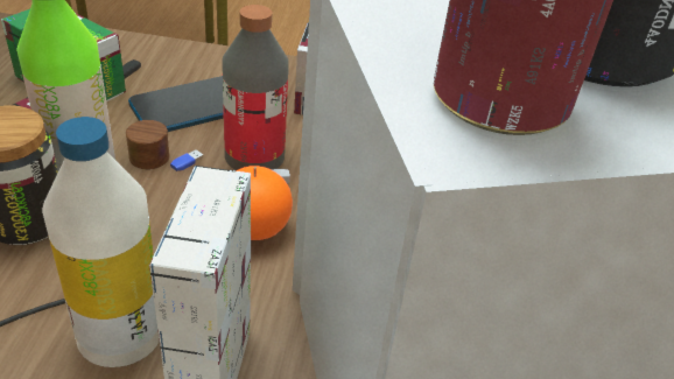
**Question:** what depth is the bottle seen at 254,93 at
A rough figure will do.
**Answer:** 661 millimetres

**Question:** How far apart are the cylinder seen at 147,144 and the spot at pixel 99,325 in real space, point to point? A rough figure will do.
**Answer:** 245 millimetres

**Question:** whats closer to the camera the spot at pixel 267,367 or the cylinder seen at 147,144
**Answer:** the spot at pixel 267,367

